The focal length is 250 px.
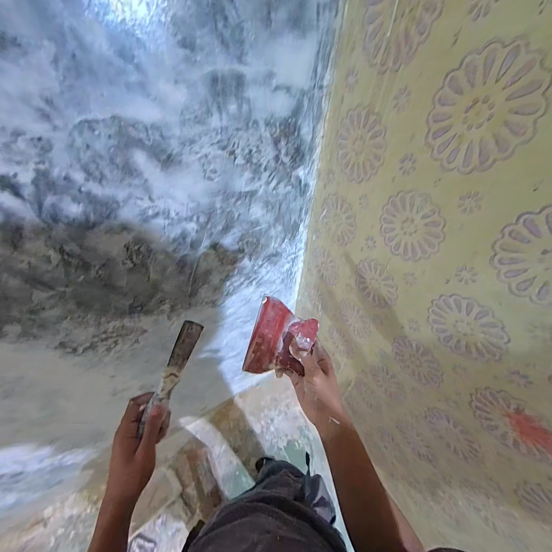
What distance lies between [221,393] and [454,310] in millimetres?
1385

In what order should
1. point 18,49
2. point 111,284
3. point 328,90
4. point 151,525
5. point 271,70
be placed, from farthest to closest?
point 151,525 → point 111,284 → point 328,90 → point 271,70 → point 18,49

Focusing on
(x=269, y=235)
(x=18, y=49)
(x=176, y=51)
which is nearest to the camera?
(x=18, y=49)

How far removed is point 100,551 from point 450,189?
2.089ft

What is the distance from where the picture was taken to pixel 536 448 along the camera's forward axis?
13.52 inches

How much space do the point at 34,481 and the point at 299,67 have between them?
1.547 meters

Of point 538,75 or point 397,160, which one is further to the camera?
point 397,160

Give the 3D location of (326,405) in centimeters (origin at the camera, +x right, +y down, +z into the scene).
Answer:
(7.3, 18.9, 36.1)

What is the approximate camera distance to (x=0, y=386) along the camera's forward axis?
1.644 ft

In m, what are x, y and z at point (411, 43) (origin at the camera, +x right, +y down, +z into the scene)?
(0.154, -0.265, 0.283)

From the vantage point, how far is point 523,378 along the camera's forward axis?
32.0 centimetres

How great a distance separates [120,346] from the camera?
1.991 ft

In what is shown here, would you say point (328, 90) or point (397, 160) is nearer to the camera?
point (397, 160)

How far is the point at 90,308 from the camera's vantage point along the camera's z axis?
0.481 m

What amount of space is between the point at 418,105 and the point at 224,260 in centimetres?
43.5

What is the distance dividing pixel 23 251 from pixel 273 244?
44.5cm

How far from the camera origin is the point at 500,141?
24.7 centimetres

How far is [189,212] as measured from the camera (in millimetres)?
434

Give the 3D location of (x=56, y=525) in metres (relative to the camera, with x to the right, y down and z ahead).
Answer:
(-1.061, 1.205, 1.197)

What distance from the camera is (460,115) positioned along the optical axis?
269 mm

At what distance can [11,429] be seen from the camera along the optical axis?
2.139 feet

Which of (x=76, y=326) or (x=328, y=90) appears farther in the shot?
(x=76, y=326)

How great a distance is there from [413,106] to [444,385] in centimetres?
45.2
